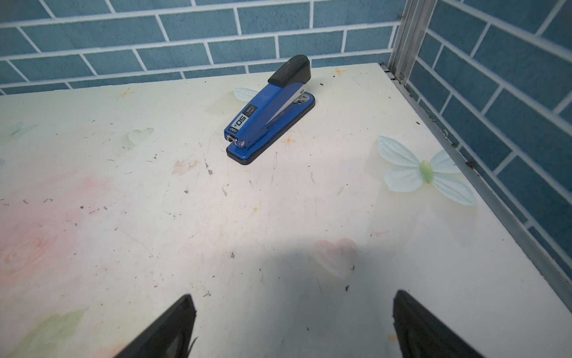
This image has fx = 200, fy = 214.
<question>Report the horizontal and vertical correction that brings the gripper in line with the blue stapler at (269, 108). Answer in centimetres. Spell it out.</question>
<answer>left: three centimetres, then up: six centimetres</answer>
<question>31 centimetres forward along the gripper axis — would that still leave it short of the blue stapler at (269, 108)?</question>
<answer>no</answer>
